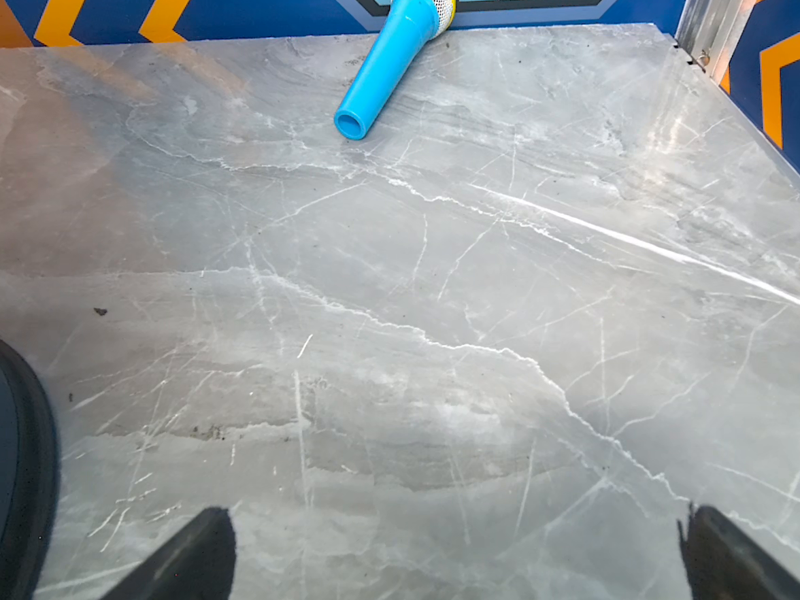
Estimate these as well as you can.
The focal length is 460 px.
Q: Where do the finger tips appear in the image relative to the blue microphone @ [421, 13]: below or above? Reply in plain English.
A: In the image, the finger tips are below the blue microphone @ [421, 13].
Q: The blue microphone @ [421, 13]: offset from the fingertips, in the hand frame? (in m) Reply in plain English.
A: 0.023 metres to the left, 0.093 metres up and 0.326 metres forward in the gripper frame.
